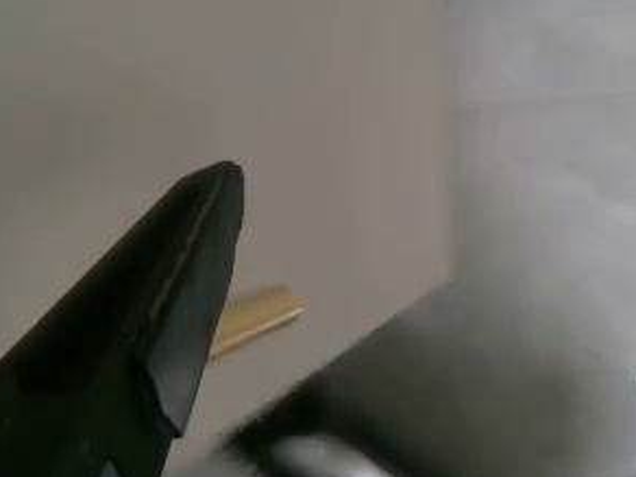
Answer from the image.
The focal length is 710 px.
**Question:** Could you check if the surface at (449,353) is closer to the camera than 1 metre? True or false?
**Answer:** true

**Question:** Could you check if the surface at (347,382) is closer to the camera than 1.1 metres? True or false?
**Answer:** true

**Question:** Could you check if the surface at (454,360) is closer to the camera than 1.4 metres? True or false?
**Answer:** true

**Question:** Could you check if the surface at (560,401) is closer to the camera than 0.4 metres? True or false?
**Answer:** false

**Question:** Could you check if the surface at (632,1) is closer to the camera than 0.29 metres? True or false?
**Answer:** false

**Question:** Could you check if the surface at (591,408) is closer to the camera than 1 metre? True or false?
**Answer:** true

